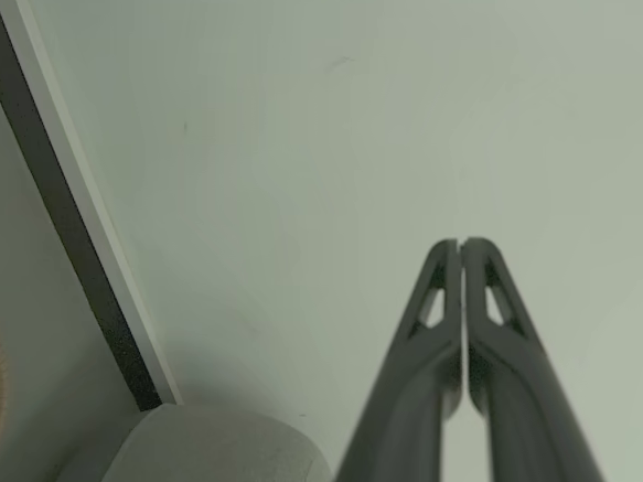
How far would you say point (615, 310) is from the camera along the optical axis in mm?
639

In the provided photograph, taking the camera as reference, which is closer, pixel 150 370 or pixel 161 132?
pixel 161 132

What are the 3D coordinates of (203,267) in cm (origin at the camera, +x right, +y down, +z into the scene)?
(-14.4, 3.3, 74.1)

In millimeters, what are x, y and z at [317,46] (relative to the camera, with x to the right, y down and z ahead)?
(-4, -194, 544)

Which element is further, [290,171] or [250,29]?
[290,171]

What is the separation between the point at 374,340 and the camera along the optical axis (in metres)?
0.75

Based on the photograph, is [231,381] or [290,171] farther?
[231,381]

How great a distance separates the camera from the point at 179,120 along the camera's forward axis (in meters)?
0.63

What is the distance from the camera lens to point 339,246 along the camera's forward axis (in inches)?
26.56

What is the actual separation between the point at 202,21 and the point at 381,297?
14.84 inches

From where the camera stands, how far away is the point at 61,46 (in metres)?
0.61

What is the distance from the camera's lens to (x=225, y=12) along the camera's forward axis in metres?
0.55

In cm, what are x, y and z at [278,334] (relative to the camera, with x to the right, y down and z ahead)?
(-5.4, 12.8, 78.0)

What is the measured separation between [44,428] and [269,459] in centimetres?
27.5

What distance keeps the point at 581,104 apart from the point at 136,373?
2.374 ft

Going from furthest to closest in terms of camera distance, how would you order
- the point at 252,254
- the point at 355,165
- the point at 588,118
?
the point at 252,254 → the point at 355,165 → the point at 588,118

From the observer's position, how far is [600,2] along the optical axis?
1.487 feet

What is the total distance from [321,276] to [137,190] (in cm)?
23.7

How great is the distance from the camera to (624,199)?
555 millimetres

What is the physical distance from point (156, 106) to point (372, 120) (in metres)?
0.23

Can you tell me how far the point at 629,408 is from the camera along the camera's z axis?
0.72 metres

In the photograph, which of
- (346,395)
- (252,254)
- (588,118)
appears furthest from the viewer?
(346,395)

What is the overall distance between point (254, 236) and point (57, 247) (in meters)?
0.25
